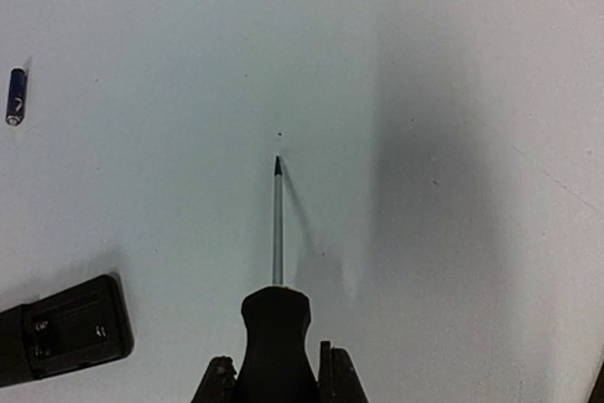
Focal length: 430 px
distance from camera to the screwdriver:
76 millimeters
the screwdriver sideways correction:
right: 1 millimeter
